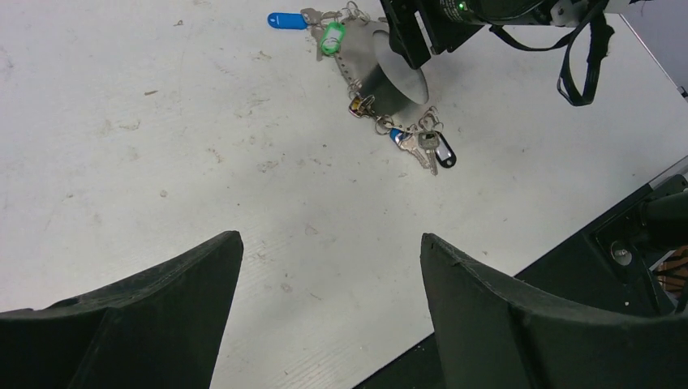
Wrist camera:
To move the view from the silver key near x=428, y=139 over to the blue-tagged key near x=282, y=20, should the camera pan right or left? left
A person stands across from the camera looking straight at it. To that person, is the silver key near x=428, y=139 on the right or left side of the blue-tagged key near x=282, y=20? left
If the picture loses rows of pixels from its bottom, does the blue-tagged key near x=282, y=20 outlast the silver key near x=428, y=139? yes
